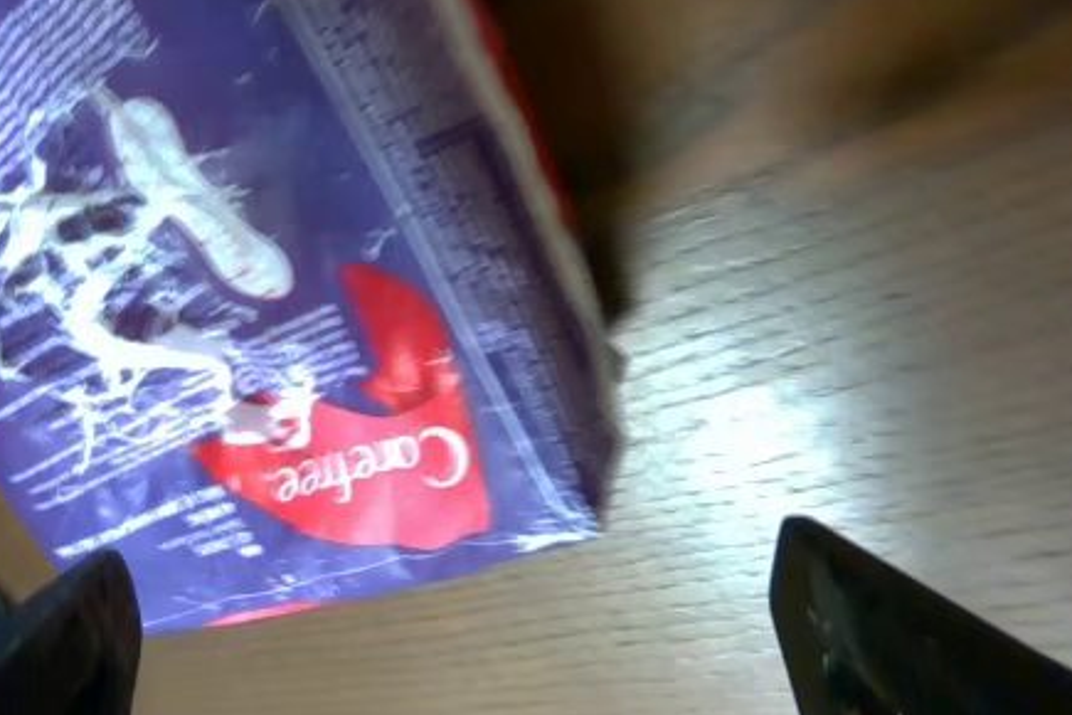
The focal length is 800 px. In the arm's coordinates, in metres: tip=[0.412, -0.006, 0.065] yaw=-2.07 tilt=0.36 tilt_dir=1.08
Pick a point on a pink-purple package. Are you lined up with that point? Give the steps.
Pink-purple package: pixel (156, 161)
Where the gripper would land: (481, 503)
Gap right in the picture ≈ -0.047 m
Gap up in the picture ≈ 0.044 m
Picture right, in the arm's axes = (cos(yaw), sin(yaw)) = (cos(-2.07), sin(-2.07)) = (-0.479, -0.878)
Picture up, in the arm's axes = (-sin(yaw), cos(yaw)) = (0.878, -0.479)
Move = gap right × picture right + gap up × picture up = -0.047 × (-0.479, -0.878) + 0.044 × (0.878, -0.479) = (0.061, 0.020) m
New position = tip + move = (0.412, -0.006) + (0.061, 0.020) = (0.473, 0.014) m
Distance to move = √(0.061² + 0.020²) = 0.064 m
Lined up (within 0.02 m)? 0.064 ≥ 0.02, so no
